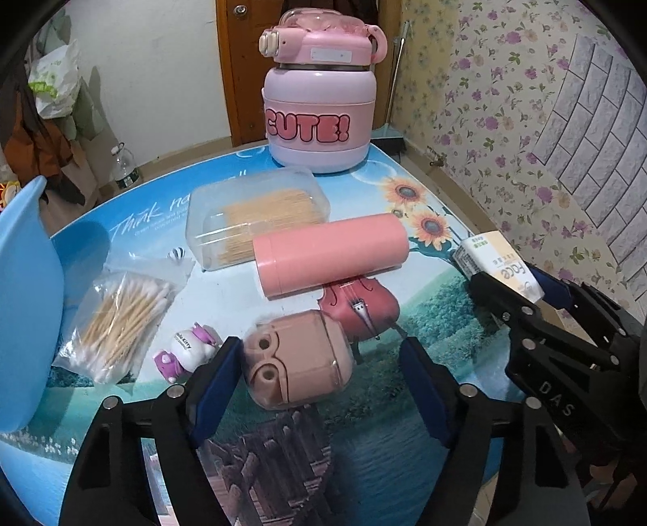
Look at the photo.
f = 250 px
**Work out how far the toothpick box is from the camera's viewpoint. [cm] Reply in plain English. Answer "null" if you can't see it.**
By my estimate, the toothpick box is 17.5 centimeters from the camera.

**How far from the spot at pixel (458, 274) is the pink cylinder at pixel (332, 254)? [cm] Reply in plain English. Answer "null" if you can't see it.**
distance from the pink cylinder at pixel (332, 254) to the spot at pixel (458, 274) is roughly 9.4 centimeters

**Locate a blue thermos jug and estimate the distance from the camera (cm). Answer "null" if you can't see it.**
null

**Point to the small beige-pink case. Answer "null" if you can't see it.**
(297, 359)

**How far does the cotton swab bag lie from the point of view of this shot? [cm] Reply in plain English. Answer "null" if you can't see it.**
Looking through the camera, the cotton swab bag is about 11.2 centimeters away.

